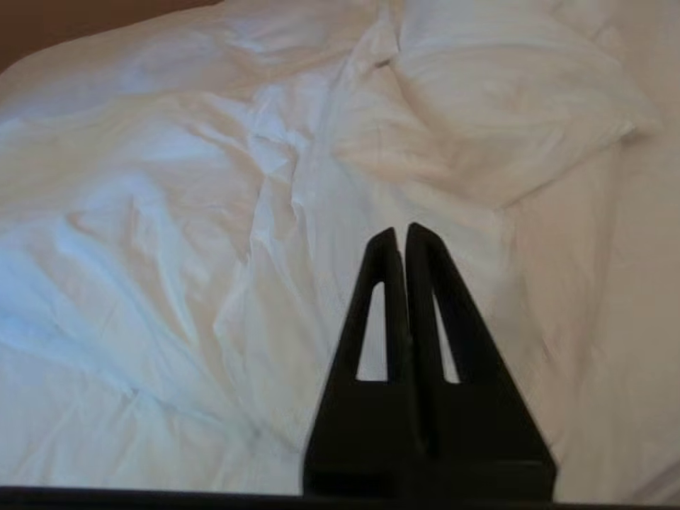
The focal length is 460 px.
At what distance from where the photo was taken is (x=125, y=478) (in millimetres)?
445

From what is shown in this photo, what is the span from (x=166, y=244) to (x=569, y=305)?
449 millimetres

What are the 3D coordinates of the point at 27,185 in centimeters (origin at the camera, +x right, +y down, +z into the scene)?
(-47.4, -10.5, 71.9)

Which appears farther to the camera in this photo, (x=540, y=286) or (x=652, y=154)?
(x=652, y=154)

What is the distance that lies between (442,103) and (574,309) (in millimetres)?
303

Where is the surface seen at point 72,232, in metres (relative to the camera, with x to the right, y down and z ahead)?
(-0.344, -0.029, 0.607)

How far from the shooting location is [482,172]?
1.770ft

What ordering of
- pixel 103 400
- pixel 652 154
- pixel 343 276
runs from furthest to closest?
pixel 652 154, pixel 103 400, pixel 343 276

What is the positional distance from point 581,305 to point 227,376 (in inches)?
13.77

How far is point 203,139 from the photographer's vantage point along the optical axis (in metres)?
0.773

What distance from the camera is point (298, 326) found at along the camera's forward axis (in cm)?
40.8

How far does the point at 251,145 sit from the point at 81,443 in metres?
0.462

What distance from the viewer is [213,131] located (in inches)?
30.90

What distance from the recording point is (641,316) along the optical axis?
465 millimetres

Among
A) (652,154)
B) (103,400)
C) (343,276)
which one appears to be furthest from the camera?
(652,154)

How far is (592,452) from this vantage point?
1.299ft

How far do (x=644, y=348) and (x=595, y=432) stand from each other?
0.348ft

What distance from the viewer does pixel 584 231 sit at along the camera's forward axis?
49.8 cm

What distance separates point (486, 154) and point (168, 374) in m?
0.435

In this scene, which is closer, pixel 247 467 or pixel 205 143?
pixel 247 467

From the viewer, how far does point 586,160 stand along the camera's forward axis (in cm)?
57.0

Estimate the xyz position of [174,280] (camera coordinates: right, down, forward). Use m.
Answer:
(-0.184, 0.028, 0.522)

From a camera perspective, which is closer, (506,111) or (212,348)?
(212,348)
